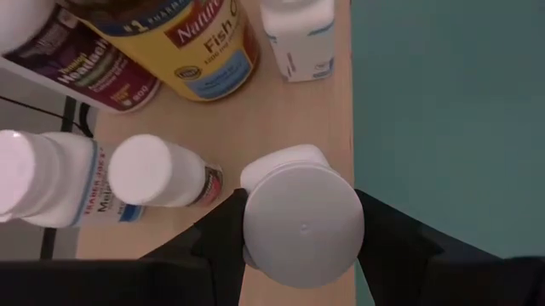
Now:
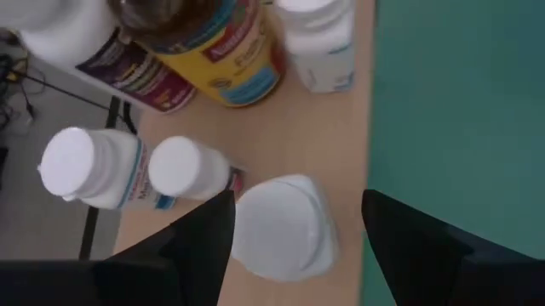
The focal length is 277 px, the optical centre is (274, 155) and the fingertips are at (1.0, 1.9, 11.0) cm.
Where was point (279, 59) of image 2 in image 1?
[252, 47]
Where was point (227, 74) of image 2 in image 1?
[197, 61]
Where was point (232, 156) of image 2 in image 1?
[206, 156]
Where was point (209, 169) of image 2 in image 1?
[183, 169]
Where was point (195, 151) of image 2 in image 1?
[164, 149]
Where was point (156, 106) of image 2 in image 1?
[113, 105]
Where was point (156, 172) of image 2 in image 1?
[117, 177]
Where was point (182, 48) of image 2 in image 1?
[141, 27]
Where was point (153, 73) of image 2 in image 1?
[108, 64]
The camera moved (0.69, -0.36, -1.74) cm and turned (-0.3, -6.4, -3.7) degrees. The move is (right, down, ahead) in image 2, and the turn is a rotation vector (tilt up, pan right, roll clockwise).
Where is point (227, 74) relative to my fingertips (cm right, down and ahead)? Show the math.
Same point in image 1: (197, 61)
Lens distortion: small
With the camera's turn undone = (197, 61) rotated by (0.3, 6.4, 3.7) degrees = (235, 58)
Disparity in y = 58 - 74 = -16 px
Pixels from centre = 58 - 155 = -97 px
Depth = (focal length · move down - pixels from centre · move ahead) / disparity = (277 · (-0.36) - (-97) · (-1.74)) / (-16) = (-99.72 - 168.78) / (-16) = -268.5 / (-16) = 16.8 cm
Right of the camera = (x - centre x) · depth / focal length = (227 - 274) · 16.8 / 277 = -2.9 cm
Down from the camera = (y - centre y) · depth / focal length = (74 - 155) · 16.8 / 277 = -4.9 cm
Offset = (right, down, depth) - fingertips = (-2.9, -4.9, 16.8) - (1.0, 1.9, 11.0) = (-3.9, -6.8, 5.8) cm
If I closed now, would that point be between the fingertips? no
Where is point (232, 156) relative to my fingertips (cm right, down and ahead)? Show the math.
Same point in image 1: (206, 156)
Lens distortion: small
With the camera's turn undone = (206, 156) rotated by (0.3, 6.4, 3.7) degrees = (238, 151)
Disparity in x = 238 - 232 = 6 px, too small to triangulate
Depth ≈ 21.5 cm
Right of the camera = (x - centre x) · depth / focal length = (232 - 274) · 21.5 / 277 = -3.3 cm
Down from the camera = (y - centre y) · depth / focal length = (156 - 155) · 21.5 / 277 = 0.1 cm
Offset = (right, down, depth) - fingertips = (-3.3, 0.1, 21.5) - (1.0, 1.9, 11.0) = (-4.3, -1.8, 10.5) cm
If I closed now, would that point be between the fingertips? no
